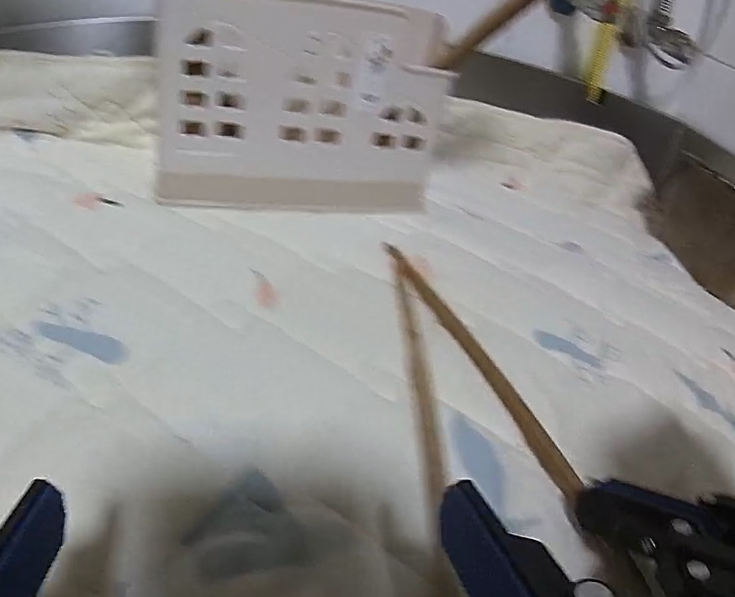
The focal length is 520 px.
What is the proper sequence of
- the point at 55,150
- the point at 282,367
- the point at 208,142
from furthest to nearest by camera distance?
the point at 55,150 > the point at 208,142 > the point at 282,367

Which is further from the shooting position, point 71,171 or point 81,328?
point 71,171

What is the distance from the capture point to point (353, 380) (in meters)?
0.222

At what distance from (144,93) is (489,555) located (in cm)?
36.8

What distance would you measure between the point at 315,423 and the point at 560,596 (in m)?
0.137

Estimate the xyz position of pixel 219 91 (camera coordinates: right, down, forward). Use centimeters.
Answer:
(-8.1, -12.4, 28.0)

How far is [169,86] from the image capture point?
27.1 centimetres

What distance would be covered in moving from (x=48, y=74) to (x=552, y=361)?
37.8 centimetres

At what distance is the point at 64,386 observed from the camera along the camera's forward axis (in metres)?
0.178

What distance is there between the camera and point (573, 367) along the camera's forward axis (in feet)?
0.875

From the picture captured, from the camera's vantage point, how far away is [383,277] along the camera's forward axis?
0.964 ft

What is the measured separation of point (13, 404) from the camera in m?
0.163

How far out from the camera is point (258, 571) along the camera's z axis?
0.464 feet

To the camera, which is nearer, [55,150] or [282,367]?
[282,367]

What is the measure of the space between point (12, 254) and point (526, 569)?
280mm

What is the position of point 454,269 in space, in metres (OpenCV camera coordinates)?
(0.054, -0.018, 0.319)

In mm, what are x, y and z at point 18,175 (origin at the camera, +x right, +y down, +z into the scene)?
(-236, -93, 293)

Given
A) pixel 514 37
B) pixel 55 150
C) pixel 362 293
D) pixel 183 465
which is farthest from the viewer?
pixel 514 37

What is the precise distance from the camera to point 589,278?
35.9cm

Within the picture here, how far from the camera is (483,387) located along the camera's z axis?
9.28 inches

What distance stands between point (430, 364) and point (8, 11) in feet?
1.319

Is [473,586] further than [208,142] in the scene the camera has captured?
No

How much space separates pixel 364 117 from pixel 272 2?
0.307 feet
